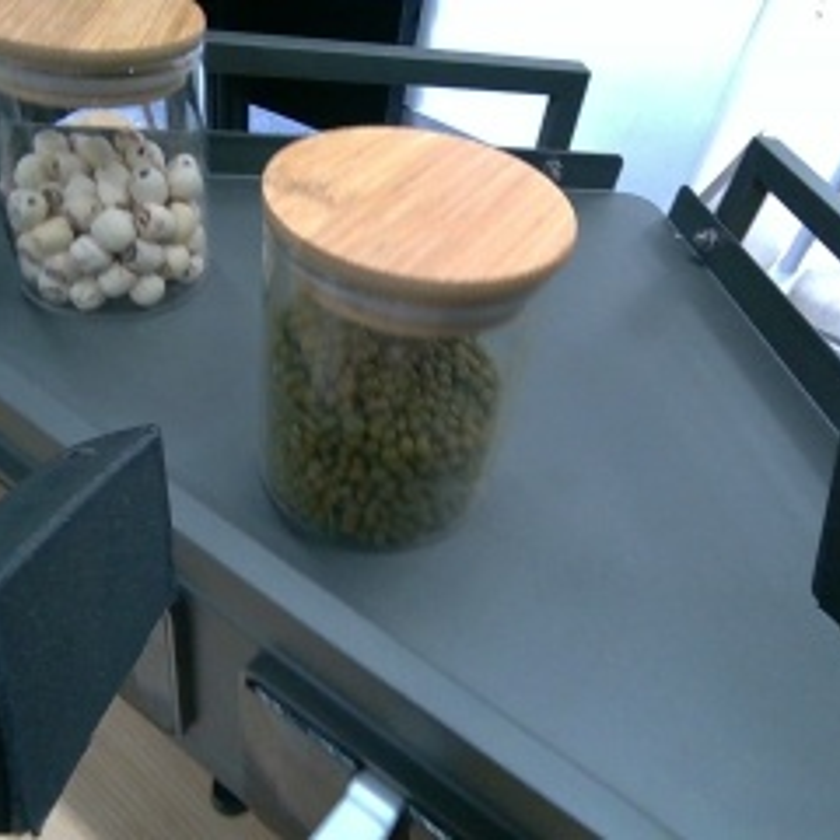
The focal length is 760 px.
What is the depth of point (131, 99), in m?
0.203
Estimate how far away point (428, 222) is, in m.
0.153
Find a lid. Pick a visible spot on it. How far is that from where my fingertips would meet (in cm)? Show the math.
Where the fingertips would meet: at (485, 463), depth ≈ 11.2 cm
Lid: at (425, 222), depth ≈ 15.3 cm
Ahead = object depth - fingertip depth = 15.3 - 11.2 = 4.1 cm
Right of the fingertips ≈ -0.9 cm
Down from the fingertips ≈ -4.6 cm
Total distance = √(ahead² + right² + down²) = √(4.1² + (-0.9)² + (-4.6)²) = 6.2 cm
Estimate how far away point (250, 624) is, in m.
0.175
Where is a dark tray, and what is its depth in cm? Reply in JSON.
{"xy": [600, 631], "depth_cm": 19.3}
